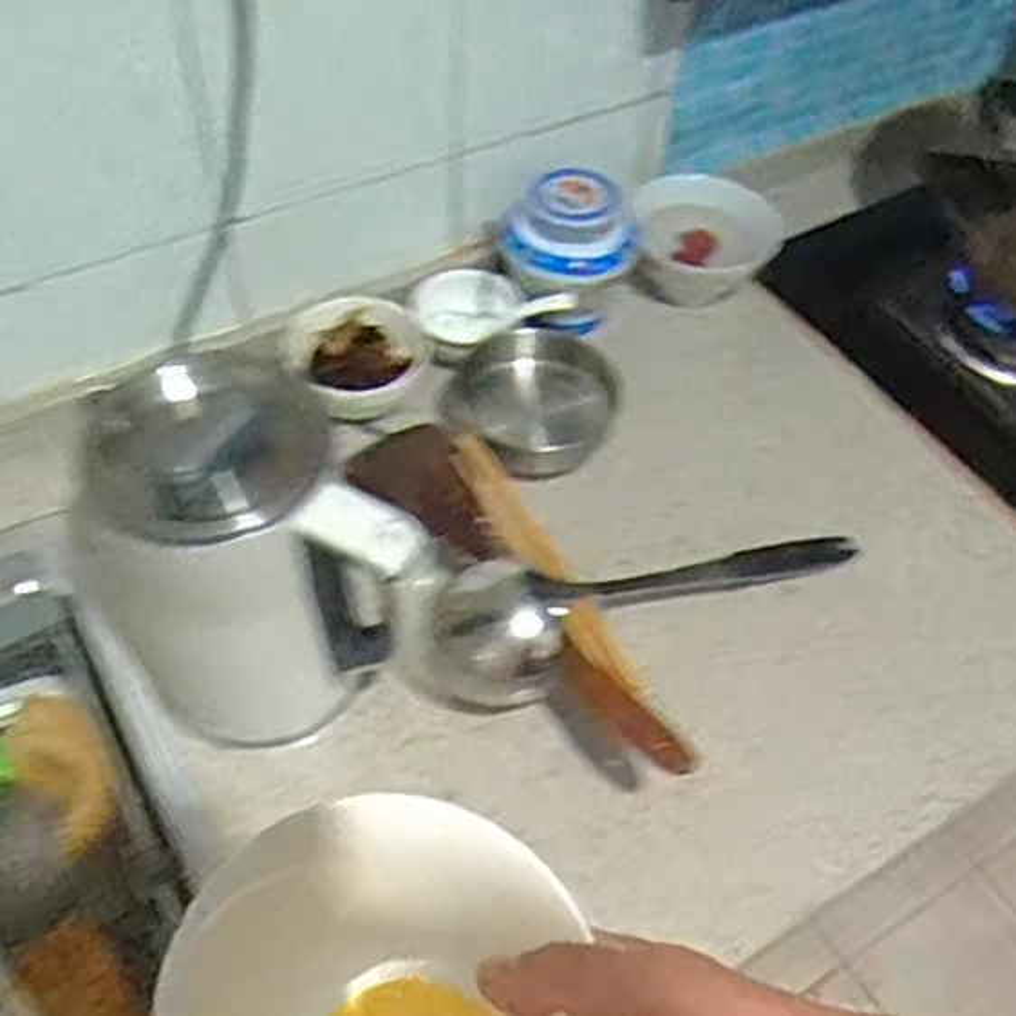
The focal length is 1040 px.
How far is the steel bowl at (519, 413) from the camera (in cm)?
85.7
